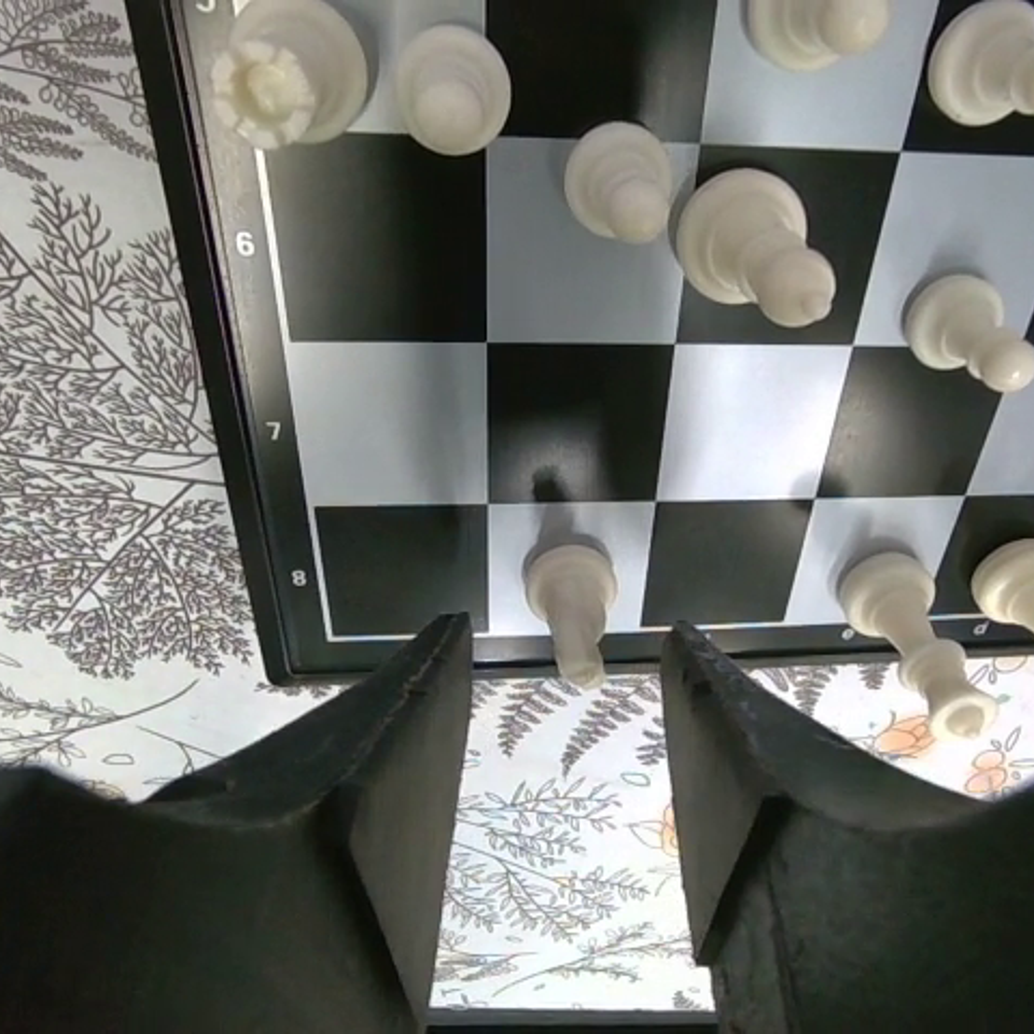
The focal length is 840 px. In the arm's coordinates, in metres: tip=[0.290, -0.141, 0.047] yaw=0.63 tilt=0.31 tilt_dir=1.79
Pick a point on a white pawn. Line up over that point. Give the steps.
White pawn: pixel (998, 65)
Where the gripper would land: (563, 633)
Error right in the picture ≈ 0.061 m
Error up in the picture ≈ 0.089 m
Picture right, in the arm's axes = (cos(yaw), sin(yaw)) = (cos(0.63), sin(0.63)) = (0.808, 0.589)
Picture up, in the arm's axes = (-sin(yaw), cos(yaw)) = (-0.589, 0.808)
Move = error right × picture right + error up × picture up = 0.061 × (0.808, 0.589) + 0.089 × (-0.589, 0.808) = (-0.003, 0.108) m
Goal = tip + move = (0.290, -0.141) + (-0.003, 0.108) = (0.287, -0.033) m
Length of the move = √((-0.003)² + 0.108²) = 0.108 m
Lined up before the move (within 0.02 m)? 0.108 ≥ 0.02, so no
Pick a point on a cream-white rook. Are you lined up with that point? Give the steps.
Cream-white rook: pixel (888, 591)
Where the gripper would land: (563, 633)
Error right in the picture ≈ 0.067 m
Error up in the picture ≈ -0.004 m
Picture right, in the arm's axes = (cos(yaw), sin(yaw)) = (cos(0.63), sin(0.63)) = (0.808, 0.589)
Picture up, in the arm's axes = (-sin(yaw), cos(yaw)) = (-0.589, 0.808)
Move = error right × picture right + error up × picture up = 0.067 × (0.808, 0.589) + (-0.004) × (-0.589, 0.808) = (0.056, 0.036) m
Goal = tip + move = (0.290, -0.141) + (0.056, 0.036) = (0.346, -0.105) m
Length of the move = √(0.056² + 0.036²) = 0.067 m
Lined up (within 0.02 m)? 0.067 ≥ 0.02, so no
